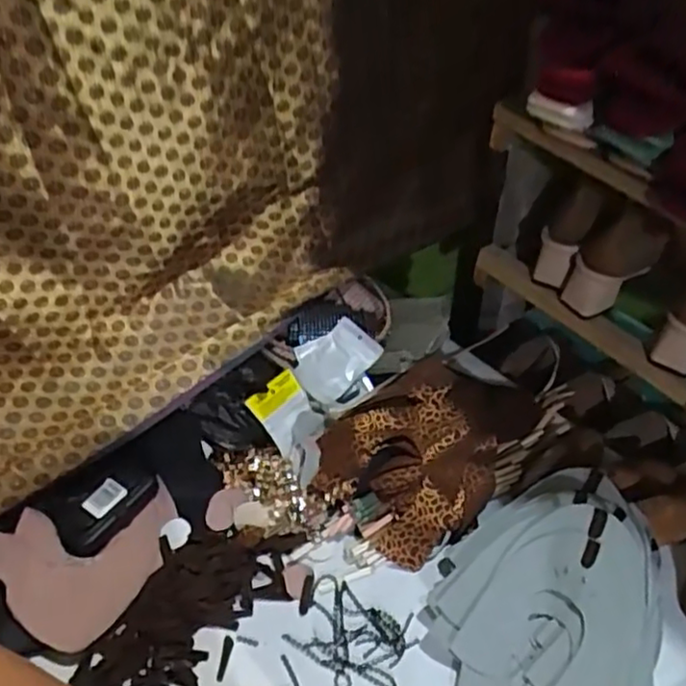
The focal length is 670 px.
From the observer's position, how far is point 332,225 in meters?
0.951

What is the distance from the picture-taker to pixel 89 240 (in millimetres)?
719

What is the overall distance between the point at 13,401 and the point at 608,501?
0.657 meters

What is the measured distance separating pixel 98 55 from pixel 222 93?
0.432 ft

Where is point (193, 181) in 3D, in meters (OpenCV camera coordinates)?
(-0.165, -0.179, 0.746)

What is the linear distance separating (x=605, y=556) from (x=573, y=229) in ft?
1.208

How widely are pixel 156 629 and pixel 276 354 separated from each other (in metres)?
0.353

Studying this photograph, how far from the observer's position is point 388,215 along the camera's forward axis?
1.017 m

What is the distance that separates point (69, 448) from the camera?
0.720 meters

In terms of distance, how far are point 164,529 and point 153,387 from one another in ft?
0.524

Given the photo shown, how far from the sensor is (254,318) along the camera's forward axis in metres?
0.821

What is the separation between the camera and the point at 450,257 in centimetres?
123.2

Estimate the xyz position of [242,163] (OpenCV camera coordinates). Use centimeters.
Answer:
(-11.7, -20.9, 78.5)

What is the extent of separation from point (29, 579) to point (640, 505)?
2.036 feet

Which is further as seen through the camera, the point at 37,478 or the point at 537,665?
the point at 37,478

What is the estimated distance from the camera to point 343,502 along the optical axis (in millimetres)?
717

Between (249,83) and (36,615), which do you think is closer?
(36,615)

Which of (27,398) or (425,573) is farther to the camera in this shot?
(27,398)

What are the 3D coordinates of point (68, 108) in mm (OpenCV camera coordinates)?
(-247, -212, 608)

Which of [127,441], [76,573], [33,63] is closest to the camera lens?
[33,63]

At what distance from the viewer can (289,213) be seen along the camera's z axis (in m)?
0.891

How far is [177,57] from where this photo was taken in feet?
2.147

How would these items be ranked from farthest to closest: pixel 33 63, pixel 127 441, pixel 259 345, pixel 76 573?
pixel 259 345 → pixel 127 441 → pixel 76 573 → pixel 33 63
